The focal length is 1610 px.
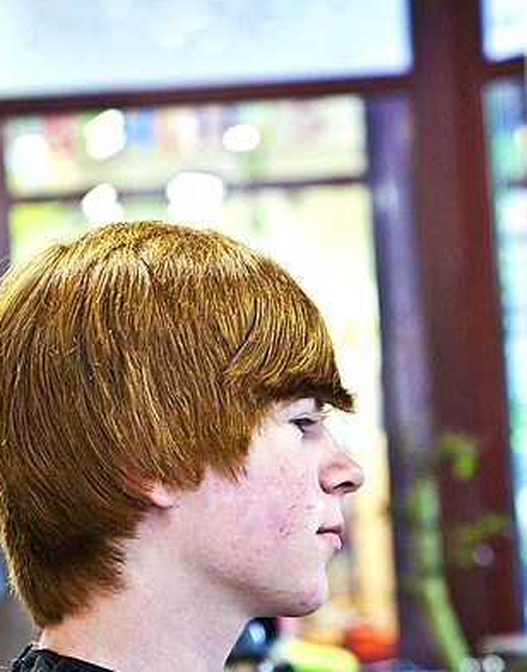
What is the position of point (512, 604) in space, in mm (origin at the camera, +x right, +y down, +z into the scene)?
(919, 992, 5934)

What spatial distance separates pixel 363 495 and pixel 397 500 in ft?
0.46

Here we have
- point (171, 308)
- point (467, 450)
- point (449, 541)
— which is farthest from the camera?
point (449, 541)

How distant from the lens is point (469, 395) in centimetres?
604

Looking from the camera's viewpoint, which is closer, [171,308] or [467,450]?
[171,308]

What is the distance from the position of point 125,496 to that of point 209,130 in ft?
16.6

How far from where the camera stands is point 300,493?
1151mm

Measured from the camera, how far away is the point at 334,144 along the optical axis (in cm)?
612

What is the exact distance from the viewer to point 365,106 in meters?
6.09

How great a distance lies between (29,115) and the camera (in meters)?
6.00

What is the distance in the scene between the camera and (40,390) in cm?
112

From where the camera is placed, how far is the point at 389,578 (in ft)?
19.9

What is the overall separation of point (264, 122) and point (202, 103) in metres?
0.24

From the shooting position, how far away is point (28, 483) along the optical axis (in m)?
1.15

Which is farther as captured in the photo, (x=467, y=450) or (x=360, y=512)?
(x=360, y=512)

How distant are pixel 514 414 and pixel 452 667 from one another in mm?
1529

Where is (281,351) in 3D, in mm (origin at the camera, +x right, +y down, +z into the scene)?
(13, 11, 1139)

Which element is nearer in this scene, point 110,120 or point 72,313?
point 72,313

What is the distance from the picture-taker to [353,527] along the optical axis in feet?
20.0

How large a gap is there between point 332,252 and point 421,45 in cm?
84

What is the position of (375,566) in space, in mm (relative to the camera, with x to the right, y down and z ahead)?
(423, 872, 6070)

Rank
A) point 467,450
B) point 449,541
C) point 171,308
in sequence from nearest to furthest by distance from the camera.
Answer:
point 171,308 → point 467,450 → point 449,541

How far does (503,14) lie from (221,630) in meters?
5.00
